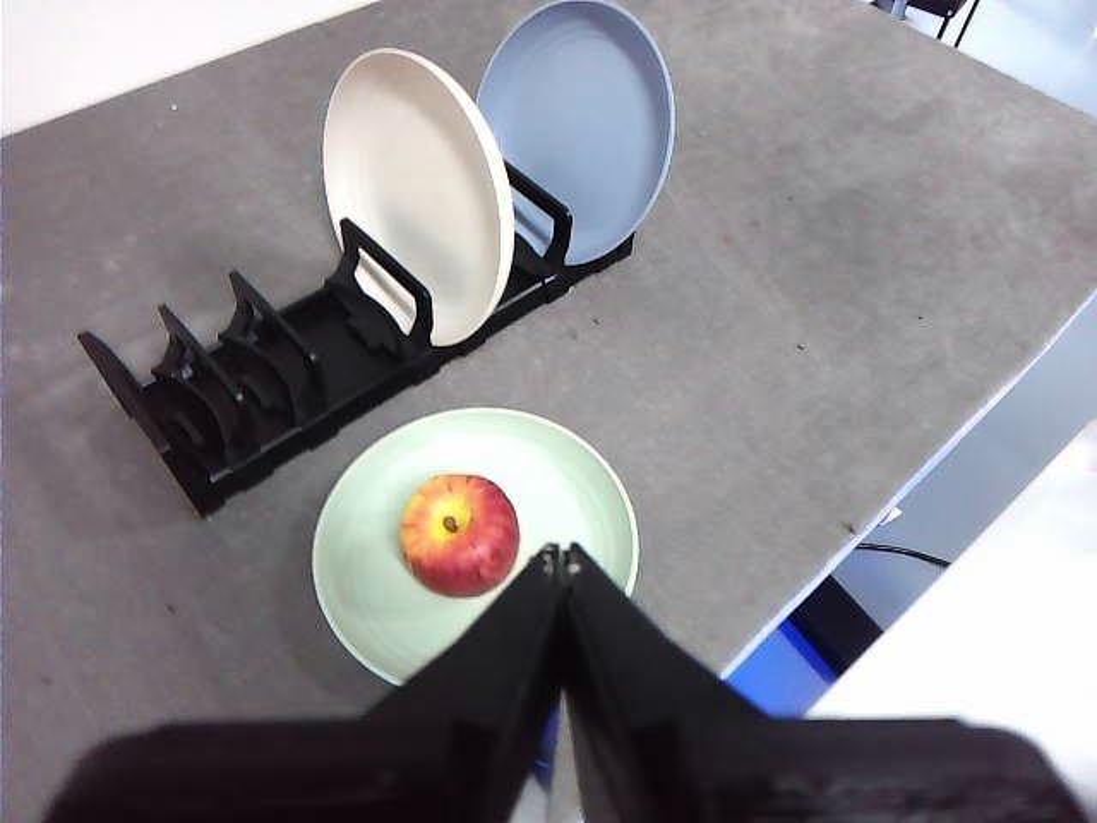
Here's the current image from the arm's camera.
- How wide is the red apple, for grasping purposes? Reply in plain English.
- I'd say 70 mm.
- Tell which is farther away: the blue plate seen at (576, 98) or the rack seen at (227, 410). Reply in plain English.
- It's the blue plate.
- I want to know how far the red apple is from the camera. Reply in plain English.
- About 455 mm.
